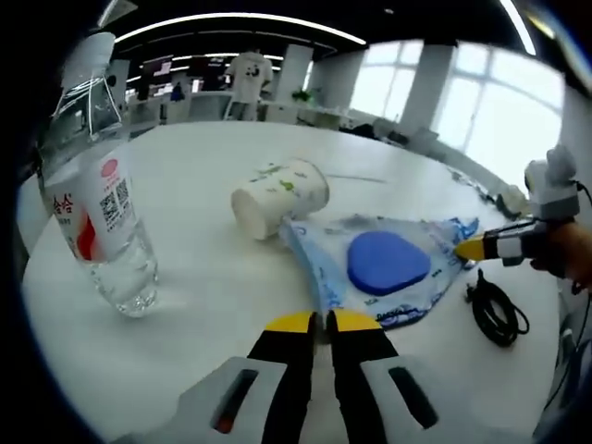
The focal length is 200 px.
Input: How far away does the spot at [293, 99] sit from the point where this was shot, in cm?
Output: approximately 301.0 cm
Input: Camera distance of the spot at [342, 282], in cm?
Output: approximately 15.5 cm
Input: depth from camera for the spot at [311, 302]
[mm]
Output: approximately 145 mm
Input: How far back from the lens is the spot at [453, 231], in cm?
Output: approximately 23.9 cm
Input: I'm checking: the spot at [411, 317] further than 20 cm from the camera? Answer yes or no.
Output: no
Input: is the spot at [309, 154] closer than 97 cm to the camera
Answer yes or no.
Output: yes
